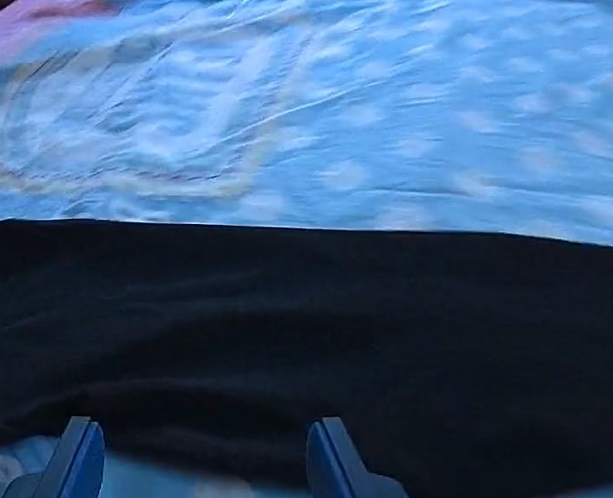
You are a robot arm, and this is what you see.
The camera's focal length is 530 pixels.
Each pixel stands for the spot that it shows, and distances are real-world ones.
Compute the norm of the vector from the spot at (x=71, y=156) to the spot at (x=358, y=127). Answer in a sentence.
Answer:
As the crow flies, the spot at (x=71, y=156) to the spot at (x=358, y=127) is 0.245 meters.
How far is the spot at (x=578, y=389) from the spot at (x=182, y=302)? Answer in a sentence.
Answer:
A straight line from the spot at (x=578, y=389) to the spot at (x=182, y=302) would be 0.207 meters long.
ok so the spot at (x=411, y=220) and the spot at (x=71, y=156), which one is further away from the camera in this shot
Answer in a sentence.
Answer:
Depth comparison of the spot at (x=411, y=220) and the spot at (x=71, y=156): the farther is the spot at (x=71, y=156).
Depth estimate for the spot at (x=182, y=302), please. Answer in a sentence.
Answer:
In camera coordinates, the spot at (x=182, y=302) has a depth of 0.278 meters.
